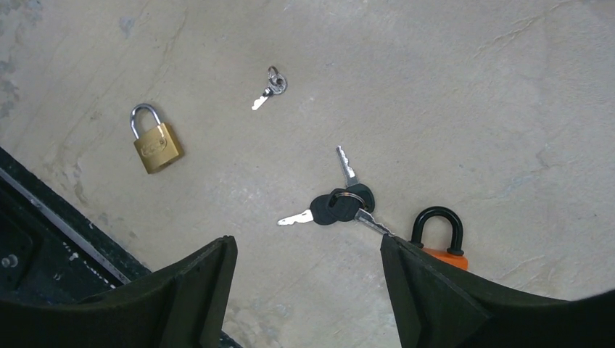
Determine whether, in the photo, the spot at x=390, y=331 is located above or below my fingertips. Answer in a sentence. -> In the photo, the spot at x=390, y=331 is below the fingertips.
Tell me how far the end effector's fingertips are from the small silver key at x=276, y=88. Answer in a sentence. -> Distance from the claw tips to the small silver key at x=276, y=88 is estimated at 137 millimeters.
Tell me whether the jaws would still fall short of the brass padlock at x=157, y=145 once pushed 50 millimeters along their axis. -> Yep.
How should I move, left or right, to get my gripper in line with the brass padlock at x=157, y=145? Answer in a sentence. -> To grasp the brass padlock at x=157, y=145, the jaws have to slide left.
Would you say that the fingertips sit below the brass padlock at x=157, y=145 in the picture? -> Yep.
